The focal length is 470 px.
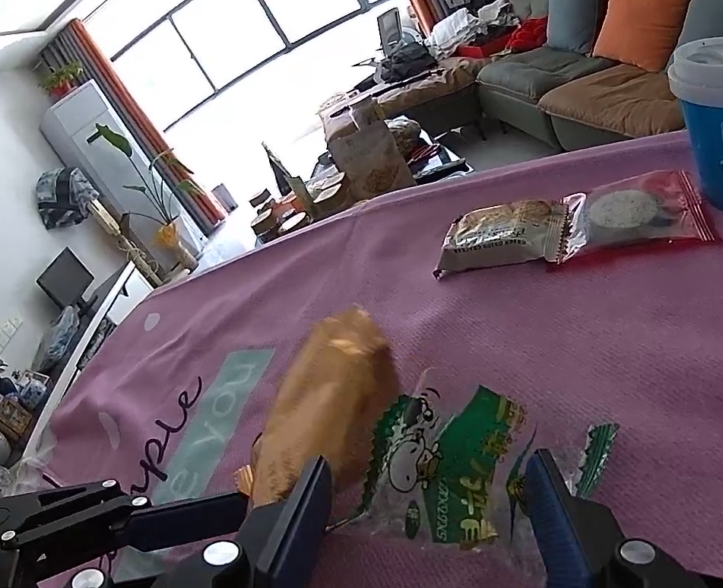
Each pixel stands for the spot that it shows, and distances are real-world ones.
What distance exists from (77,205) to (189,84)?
7.378 ft

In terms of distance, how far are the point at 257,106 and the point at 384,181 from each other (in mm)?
4066

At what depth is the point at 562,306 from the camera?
0.18 meters

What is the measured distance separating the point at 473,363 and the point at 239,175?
452.2 centimetres

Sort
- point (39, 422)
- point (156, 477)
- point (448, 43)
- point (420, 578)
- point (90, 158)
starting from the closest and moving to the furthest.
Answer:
1. point (420, 578)
2. point (156, 477)
3. point (39, 422)
4. point (448, 43)
5. point (90, 158)

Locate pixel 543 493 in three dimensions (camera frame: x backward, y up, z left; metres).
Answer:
(-0.093, -0.045, -0.041)

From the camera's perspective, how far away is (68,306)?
2.37m

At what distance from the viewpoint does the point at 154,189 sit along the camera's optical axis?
326.0 cm

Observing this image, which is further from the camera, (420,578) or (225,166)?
(225,166)

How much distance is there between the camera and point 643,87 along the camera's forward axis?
3.610 feet

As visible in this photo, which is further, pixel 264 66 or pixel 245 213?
pixel 264 66

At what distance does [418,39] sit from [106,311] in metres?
2.81

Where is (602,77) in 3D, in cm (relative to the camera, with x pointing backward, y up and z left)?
(-129.6, 75.9, -77.2)

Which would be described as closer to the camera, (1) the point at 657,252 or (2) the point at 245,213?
(1) the point at 657,252

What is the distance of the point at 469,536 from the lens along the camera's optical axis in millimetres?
120

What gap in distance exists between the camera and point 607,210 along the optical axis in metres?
0.20

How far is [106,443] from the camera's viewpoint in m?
0.31

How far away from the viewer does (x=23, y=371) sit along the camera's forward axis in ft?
6.32

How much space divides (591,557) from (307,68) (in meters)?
5.12

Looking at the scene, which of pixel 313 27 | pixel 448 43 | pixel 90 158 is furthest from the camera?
pixel 313 27

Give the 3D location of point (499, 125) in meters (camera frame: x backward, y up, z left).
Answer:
(-2.267, 0.901, -0.697)

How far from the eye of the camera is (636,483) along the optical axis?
11.0cm

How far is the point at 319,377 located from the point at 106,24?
4682mm
